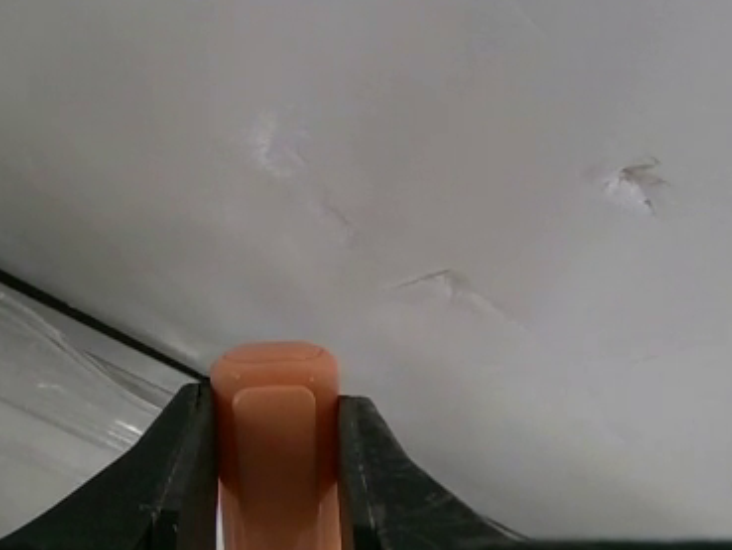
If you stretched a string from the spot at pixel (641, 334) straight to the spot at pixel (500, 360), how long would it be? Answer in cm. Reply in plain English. The actual distance between the spot at pixel (641, 334) and the spot at pixel (500, 360) is close to 4.6 centimetres.
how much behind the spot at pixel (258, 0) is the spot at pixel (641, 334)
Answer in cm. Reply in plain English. Subtracting the depth of the spot at pixel (258, 0) from that of the spot at pixel (641, 334) gives 5.8 centimetres.
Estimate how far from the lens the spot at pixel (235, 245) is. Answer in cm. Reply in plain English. The spot at pixel (235, 245) sits 20.6 centimetres from the camera.
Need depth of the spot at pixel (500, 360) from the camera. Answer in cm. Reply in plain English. The estimated depth of the spot at pixel (500, 360) from the camera is 22.0 centimetres.
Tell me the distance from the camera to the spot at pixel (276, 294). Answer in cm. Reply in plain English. From where the picture was taken, the spot at pixel (276, 294) is about 22.7 centimetres away.
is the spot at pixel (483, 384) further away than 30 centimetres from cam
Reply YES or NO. NO
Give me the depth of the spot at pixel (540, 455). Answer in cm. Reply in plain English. From the viewpoint of this photo, the spot at pixel (540, 455) is 28.1 centimetres away.
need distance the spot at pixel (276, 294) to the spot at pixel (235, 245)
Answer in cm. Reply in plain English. The vector from the spot at pixel (276, 294) to the spot at pixel (235, 245) has a length of 2.6 centimetres.
